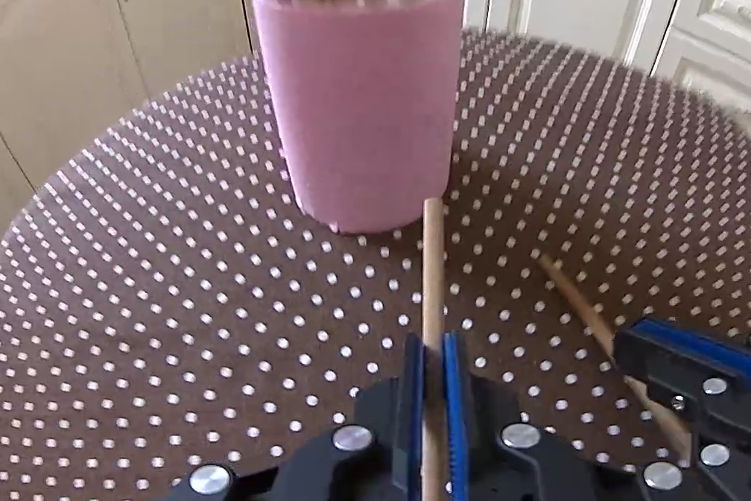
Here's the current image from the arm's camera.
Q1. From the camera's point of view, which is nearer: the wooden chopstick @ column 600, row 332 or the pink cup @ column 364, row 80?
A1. The pink cup.

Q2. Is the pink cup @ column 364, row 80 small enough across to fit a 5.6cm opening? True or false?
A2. False.

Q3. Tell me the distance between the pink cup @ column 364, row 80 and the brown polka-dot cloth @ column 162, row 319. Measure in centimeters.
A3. Approximately 13.4cm.

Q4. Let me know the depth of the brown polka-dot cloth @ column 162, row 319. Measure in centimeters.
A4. Approximately 17.6cm.

